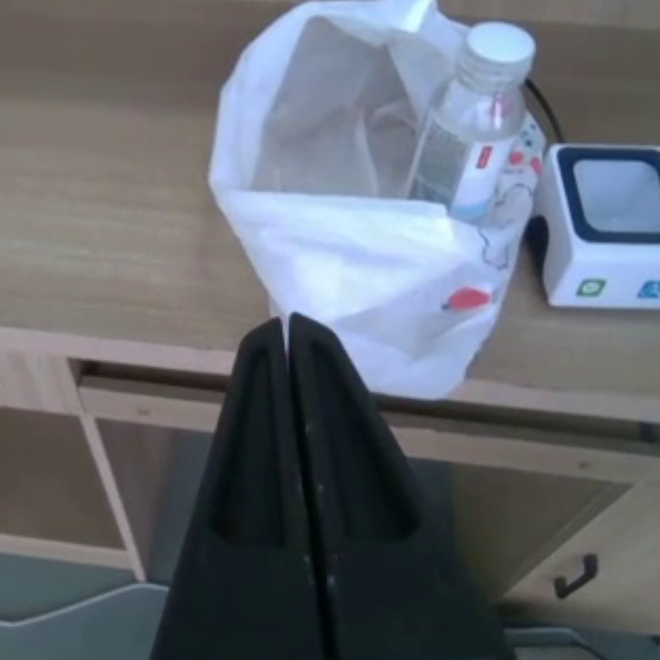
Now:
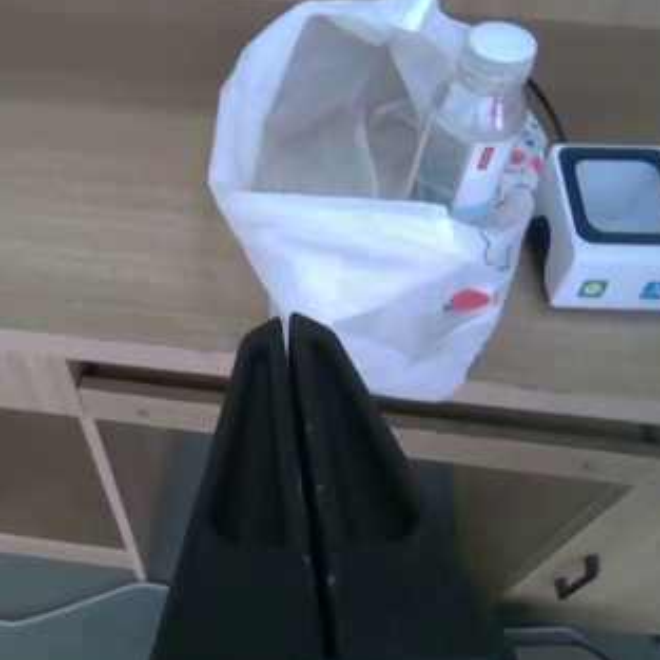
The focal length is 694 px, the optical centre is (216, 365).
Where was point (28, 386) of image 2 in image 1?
[29, 385]
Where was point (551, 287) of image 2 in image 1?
[550, 286]
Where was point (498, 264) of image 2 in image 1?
[497, 263]
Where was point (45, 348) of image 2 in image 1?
[47, 347]
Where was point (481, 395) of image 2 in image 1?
[480, 393]
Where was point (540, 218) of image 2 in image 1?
[539, 217]
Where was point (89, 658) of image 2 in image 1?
[89, 659]
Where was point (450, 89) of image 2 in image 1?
[448, 89]
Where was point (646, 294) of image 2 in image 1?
[644, 293]
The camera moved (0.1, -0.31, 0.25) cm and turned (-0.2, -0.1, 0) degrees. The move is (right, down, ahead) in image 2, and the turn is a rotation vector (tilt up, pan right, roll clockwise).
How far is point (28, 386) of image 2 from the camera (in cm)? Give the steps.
In image 1: (29, 385)
Lens distortion: small
With the camera's turn undone = (29, 385) rotated by (0.2, 0.1, 0) degrees = (30, 383)
Shift in y = 383 − 386 = -3 px, too small to triangulate
Depth by eye ≈ 58.8 cm
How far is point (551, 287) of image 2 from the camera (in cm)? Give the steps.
In image 1: (550, 286)
Lens distortion: small
With the camera's turn undone = (550, 286) rotated by (0.2, 0.1, 0) degrees = (552, 283)
Shift in y = 283 − 287 = -4 px, too small to triangulate
Depth by eye ≈ 50.7 cm
